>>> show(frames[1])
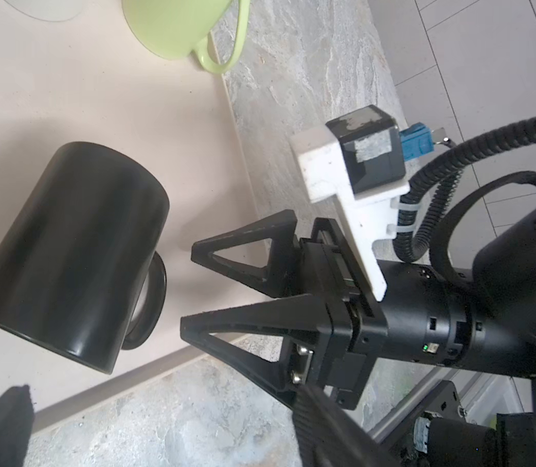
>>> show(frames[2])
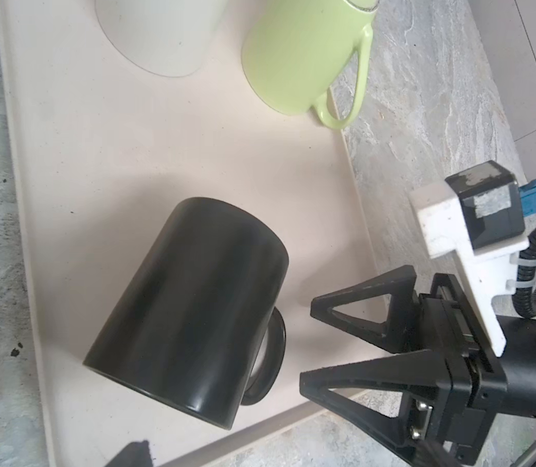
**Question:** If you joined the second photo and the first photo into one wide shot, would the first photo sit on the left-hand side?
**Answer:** no

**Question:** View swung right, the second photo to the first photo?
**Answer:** yes

